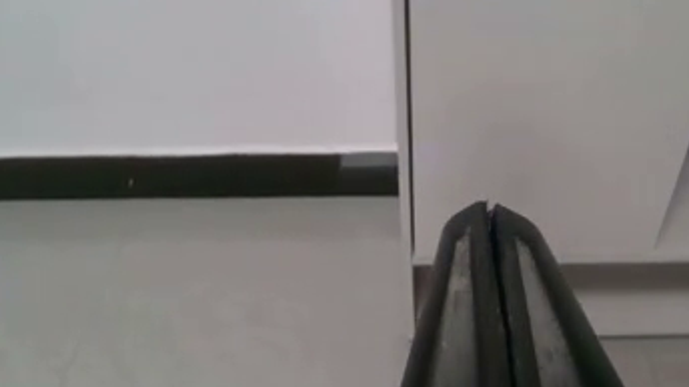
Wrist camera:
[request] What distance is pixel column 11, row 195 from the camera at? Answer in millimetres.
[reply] Approx. 1034 millimetres
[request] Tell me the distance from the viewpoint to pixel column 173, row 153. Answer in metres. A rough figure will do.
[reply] Approx. 0.98 metres
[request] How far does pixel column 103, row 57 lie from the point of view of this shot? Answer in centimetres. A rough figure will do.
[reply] Approx. 90 centimetres
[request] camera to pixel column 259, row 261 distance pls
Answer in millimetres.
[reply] Approx. 909 millimetres
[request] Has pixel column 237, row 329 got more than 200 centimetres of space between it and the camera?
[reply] No
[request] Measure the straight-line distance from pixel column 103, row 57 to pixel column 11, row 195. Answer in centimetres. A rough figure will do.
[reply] Approx. 29 centimetres
